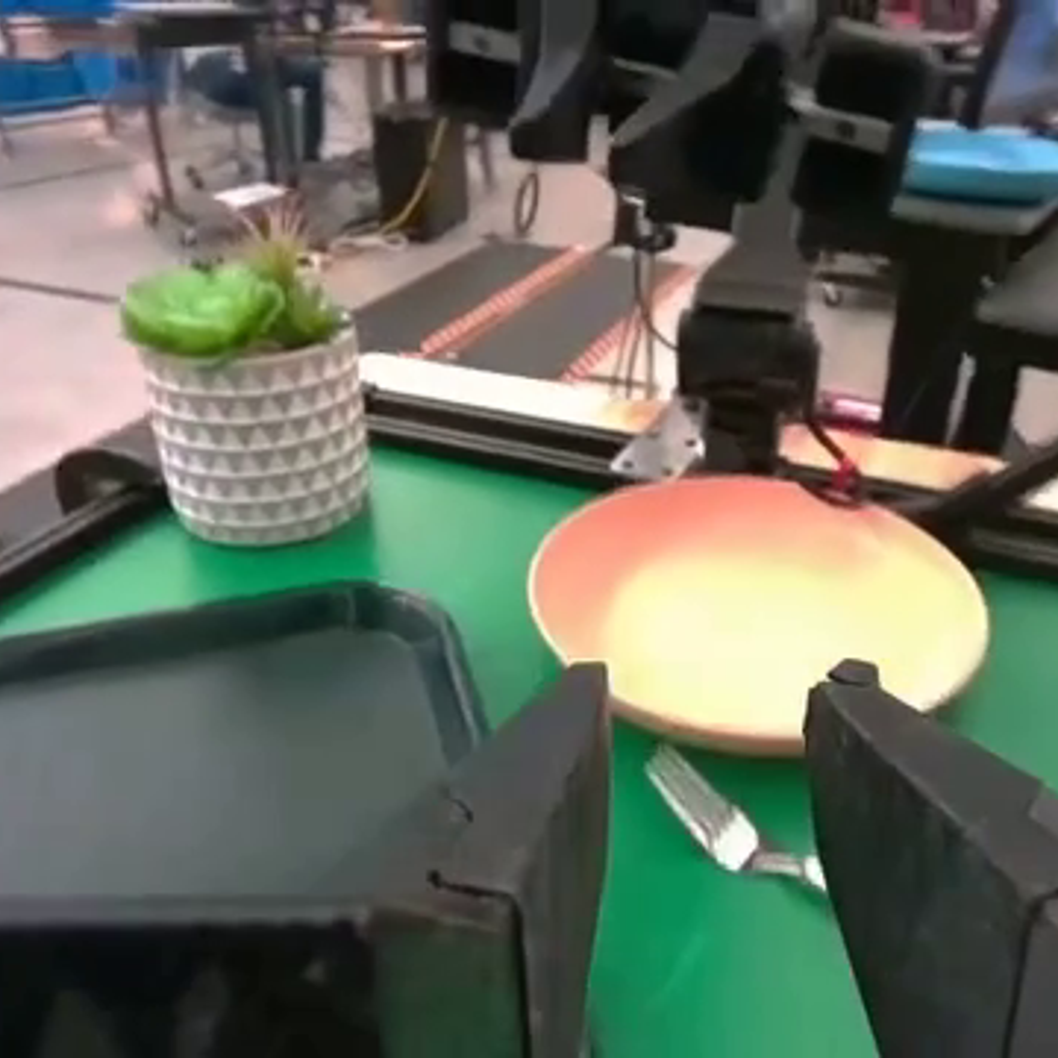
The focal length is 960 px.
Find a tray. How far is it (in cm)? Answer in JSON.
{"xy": [160, 753], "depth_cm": 46.6}
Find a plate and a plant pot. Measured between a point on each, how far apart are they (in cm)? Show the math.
Plate: pixel (715, 583), depth ≈ 60.5 cm
Plant pot: pixel (257, 415), depth ≈ 58.5 cm
Difference in the image plane ≈ 30.3 cm
Depth difference = 60.5 − 58.5 = 2.0 cm
Distance = √(difference in the image plane² + depth difference²) = √(30.3² + 2.0²) = 30.4 cm
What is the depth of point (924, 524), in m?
0.65
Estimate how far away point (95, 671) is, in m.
0.52
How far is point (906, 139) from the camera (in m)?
0.32
